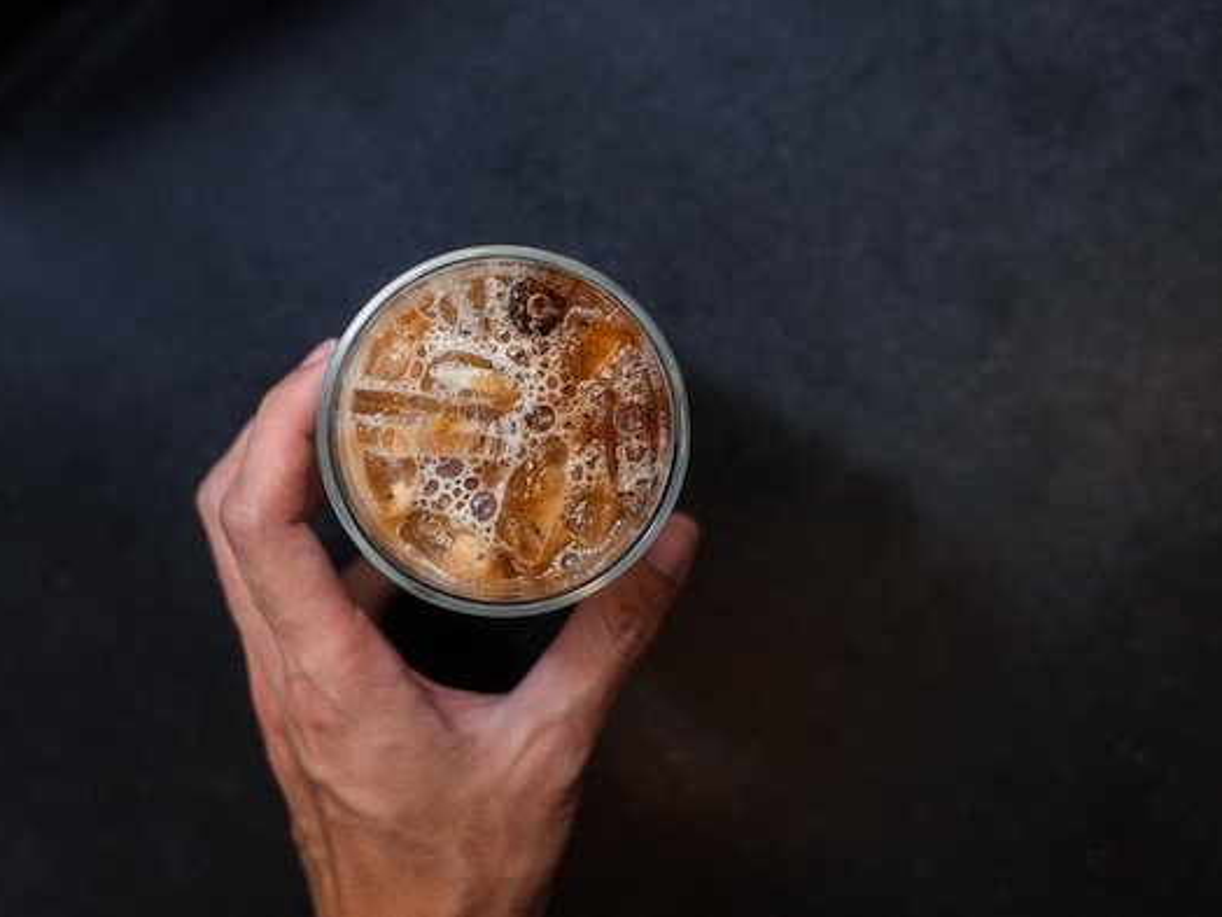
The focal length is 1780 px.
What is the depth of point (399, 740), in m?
0.428
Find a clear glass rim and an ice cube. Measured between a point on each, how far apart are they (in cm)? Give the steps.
Clear glass rim: pixel (418, 582), depth ≈ 40.0 cm
Ice cube: pixel (535, 505), depth ≈ 40.1 cm
Difference in the image plane ≈ 3.1 cm
Depth difference = 40.1 - 40.0 = 0.1 cm
Total distance = sqrt(difference in the image plane^2 + depth difference^2) = sqrt(3.1^2 + 0.1^2) = 3.1 cm
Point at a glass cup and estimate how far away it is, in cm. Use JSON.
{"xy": [504, 432], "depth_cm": 40.1}
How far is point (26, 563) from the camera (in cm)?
54.5
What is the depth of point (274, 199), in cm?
54.3
